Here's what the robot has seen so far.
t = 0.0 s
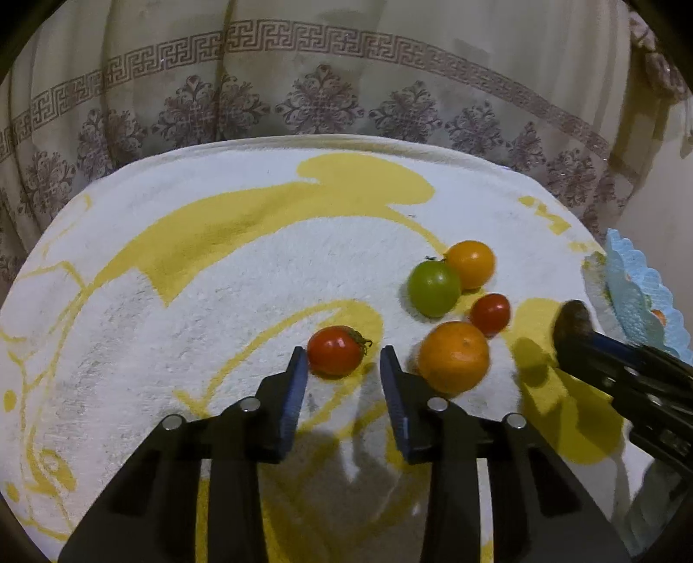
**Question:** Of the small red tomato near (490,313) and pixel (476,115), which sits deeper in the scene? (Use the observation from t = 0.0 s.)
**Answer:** pixel (476,115)

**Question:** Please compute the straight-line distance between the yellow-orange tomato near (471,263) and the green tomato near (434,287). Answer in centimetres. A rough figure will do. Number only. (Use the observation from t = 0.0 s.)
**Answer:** 4

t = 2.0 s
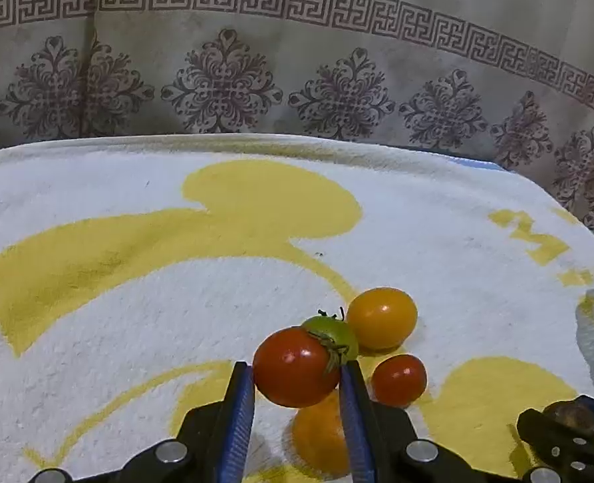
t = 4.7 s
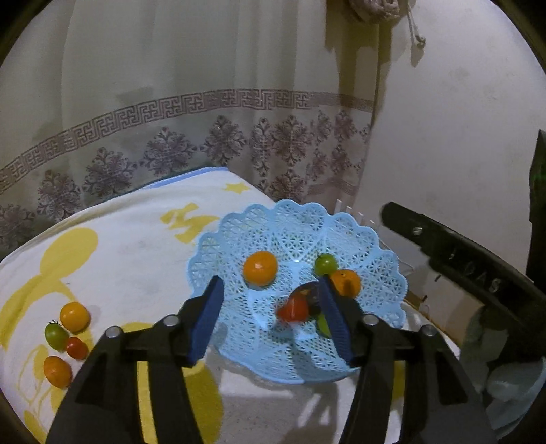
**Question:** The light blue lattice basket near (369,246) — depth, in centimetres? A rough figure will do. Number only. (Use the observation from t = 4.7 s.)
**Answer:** 23

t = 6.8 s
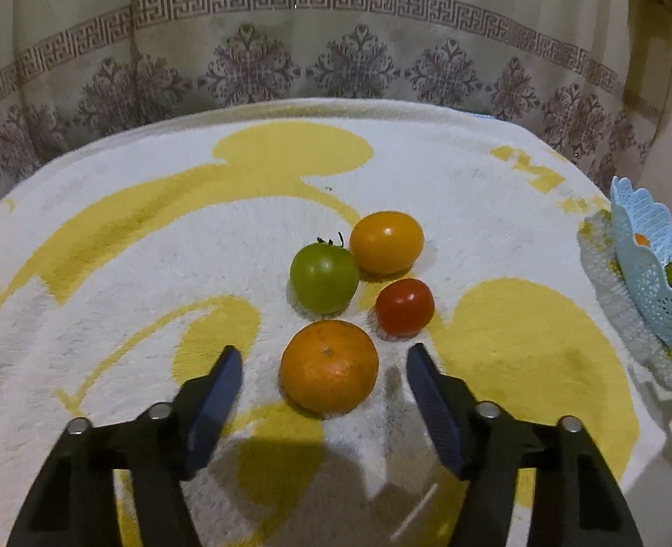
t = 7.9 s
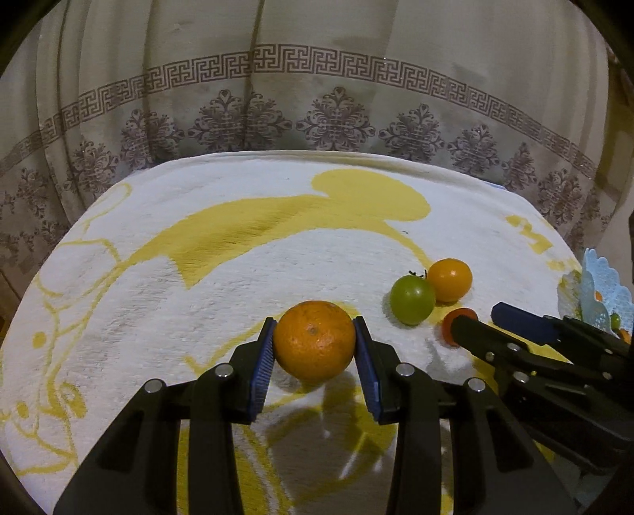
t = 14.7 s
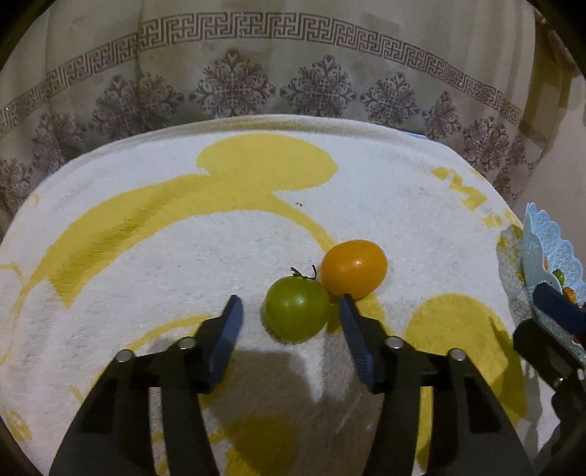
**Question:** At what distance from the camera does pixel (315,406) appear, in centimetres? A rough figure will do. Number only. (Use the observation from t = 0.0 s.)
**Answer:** 12

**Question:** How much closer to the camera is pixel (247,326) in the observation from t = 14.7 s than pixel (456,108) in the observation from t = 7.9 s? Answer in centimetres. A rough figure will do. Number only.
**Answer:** 22

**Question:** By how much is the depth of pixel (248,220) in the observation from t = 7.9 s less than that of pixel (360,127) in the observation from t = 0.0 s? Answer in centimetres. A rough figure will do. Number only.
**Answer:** 16

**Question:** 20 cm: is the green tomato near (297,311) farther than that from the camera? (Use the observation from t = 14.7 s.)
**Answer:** no

